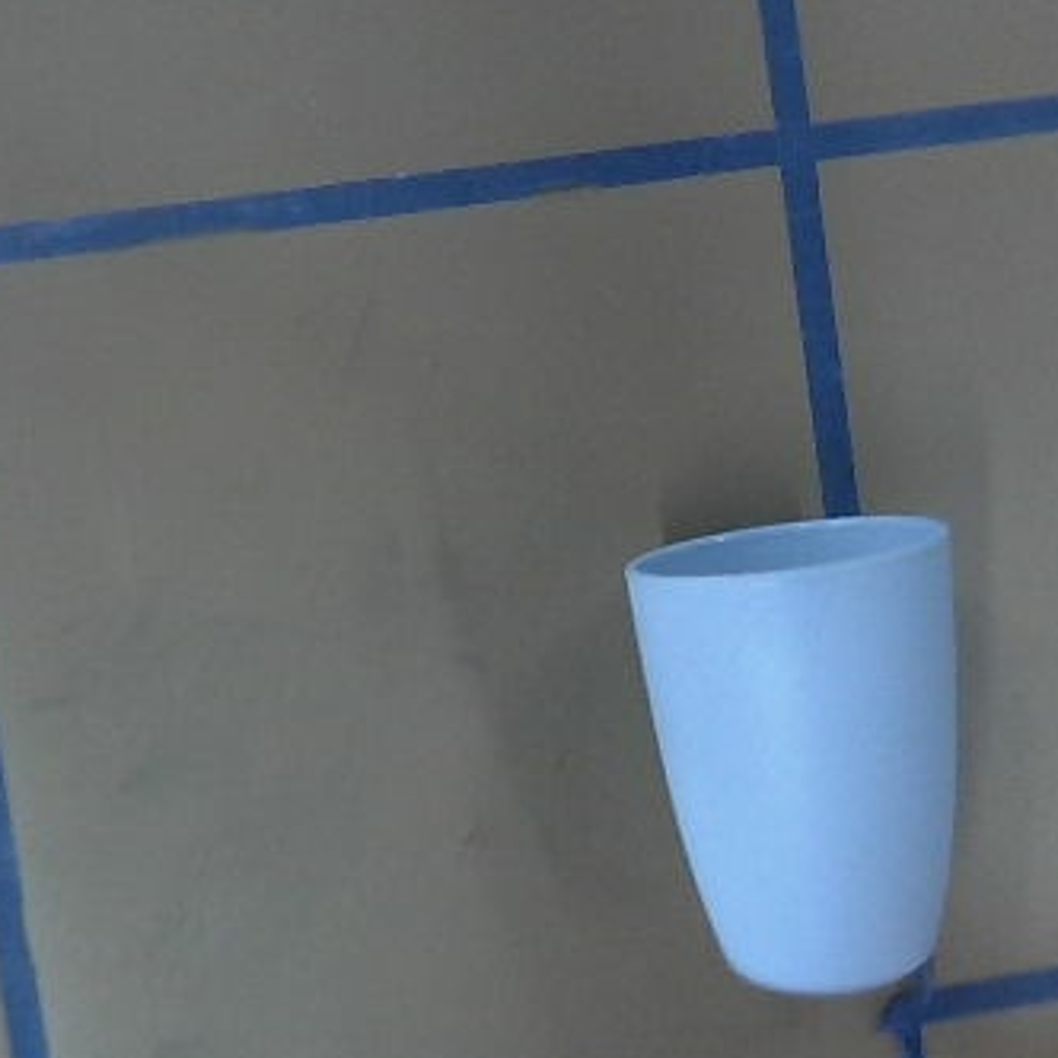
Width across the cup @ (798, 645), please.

About 0.067 m.

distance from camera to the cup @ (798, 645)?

About 0.327 m.

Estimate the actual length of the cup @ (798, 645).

About 0.121 m.

